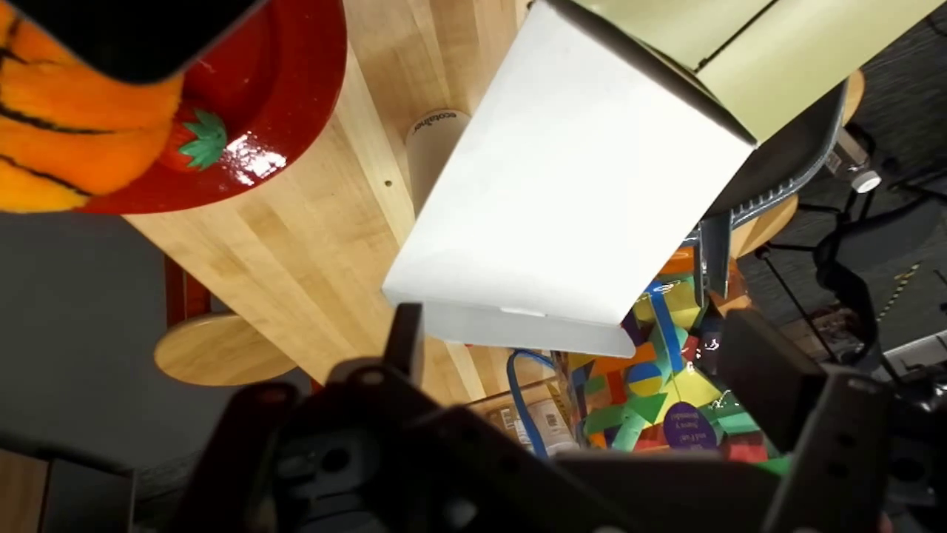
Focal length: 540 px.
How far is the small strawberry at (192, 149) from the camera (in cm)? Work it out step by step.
Physical size ≈ 3.8 cm
Edges: (184, 171), (207, 112)
Size in the image = √((207 − 184)² + (171 − 112)²) = 63 px
Distance = focal length × physical size ÷ size in the image = 540 × 3.8 ÷ 63 = 32.6 cm
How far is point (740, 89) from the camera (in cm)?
21.7
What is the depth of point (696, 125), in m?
0.23
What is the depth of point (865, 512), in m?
0.07
